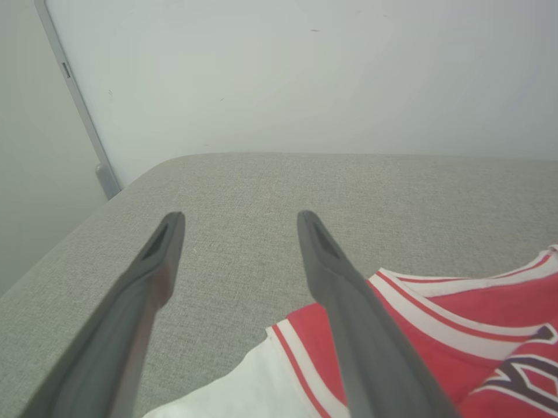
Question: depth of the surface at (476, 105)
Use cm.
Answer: Roughly 54.2 centimetres

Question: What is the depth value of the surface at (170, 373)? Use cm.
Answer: Roughly 18.8 centimetres

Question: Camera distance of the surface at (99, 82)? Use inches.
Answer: Roughly 26.3 inches

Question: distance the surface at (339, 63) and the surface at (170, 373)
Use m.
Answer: Roughly 0.565 metres

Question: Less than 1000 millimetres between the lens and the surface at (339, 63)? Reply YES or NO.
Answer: YES

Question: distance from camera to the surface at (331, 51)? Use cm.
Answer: Roughly 53.8 centimetres

